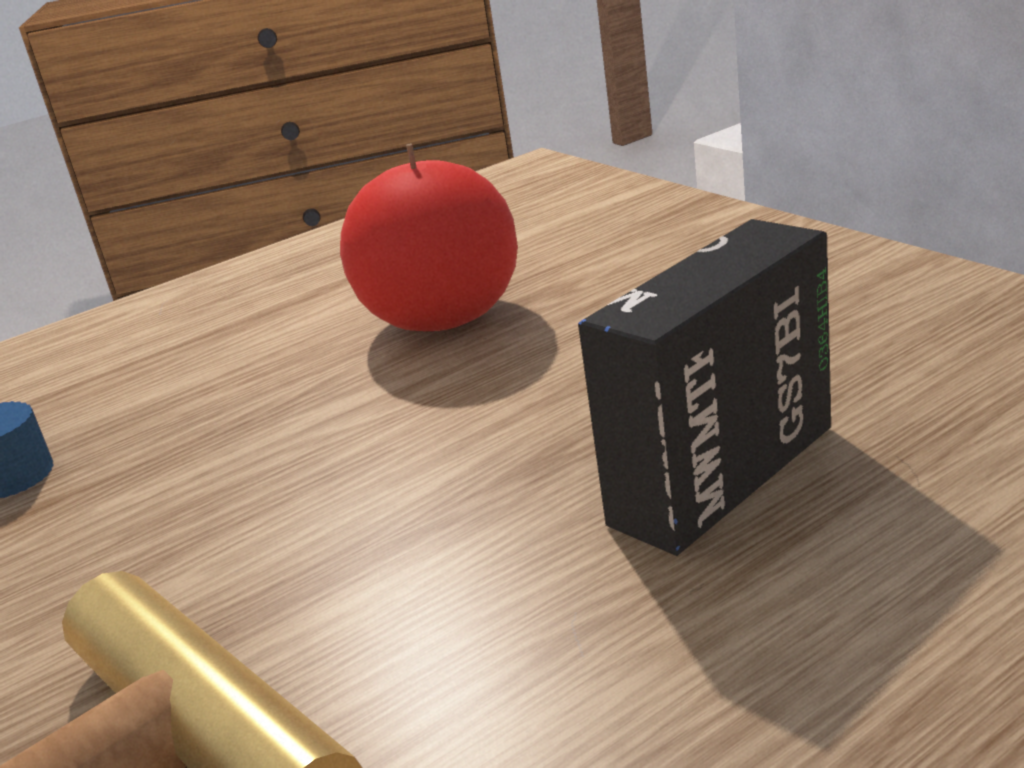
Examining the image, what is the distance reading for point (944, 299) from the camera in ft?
1.494

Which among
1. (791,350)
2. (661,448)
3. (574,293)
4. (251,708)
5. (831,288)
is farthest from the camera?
(574,293)

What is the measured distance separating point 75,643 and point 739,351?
20.6 cm

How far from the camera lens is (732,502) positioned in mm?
351

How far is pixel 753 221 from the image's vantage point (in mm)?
367

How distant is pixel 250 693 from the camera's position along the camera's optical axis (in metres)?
0.275

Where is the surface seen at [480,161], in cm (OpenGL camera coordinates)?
(-5.0, 35.1, -179.8)

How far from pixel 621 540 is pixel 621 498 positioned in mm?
14

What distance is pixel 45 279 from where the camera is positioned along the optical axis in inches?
108.38

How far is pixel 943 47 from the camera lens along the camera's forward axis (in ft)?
2.184

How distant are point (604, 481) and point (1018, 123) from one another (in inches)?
17.06

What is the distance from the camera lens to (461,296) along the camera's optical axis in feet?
1.539

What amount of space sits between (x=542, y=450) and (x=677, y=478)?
0.274ft

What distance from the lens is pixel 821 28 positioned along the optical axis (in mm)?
734

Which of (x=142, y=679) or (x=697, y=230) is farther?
(x=697, y=230)

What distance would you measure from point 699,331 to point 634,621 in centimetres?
8.2

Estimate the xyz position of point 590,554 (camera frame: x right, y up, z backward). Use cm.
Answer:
(2.4, -5.2, -34.4)

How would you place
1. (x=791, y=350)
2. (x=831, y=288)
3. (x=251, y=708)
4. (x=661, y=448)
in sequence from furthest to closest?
(x=831, y=288), (x=791, y=350), (x=661, y=448), (x=251, y=708)

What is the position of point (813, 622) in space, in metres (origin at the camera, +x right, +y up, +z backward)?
(0.080, -0.064, -0.304)

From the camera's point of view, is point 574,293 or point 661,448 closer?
point 661,448

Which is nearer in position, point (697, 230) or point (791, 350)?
point (791, 350)

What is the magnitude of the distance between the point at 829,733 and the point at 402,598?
13.0 centimetres

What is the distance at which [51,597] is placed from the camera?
367mm
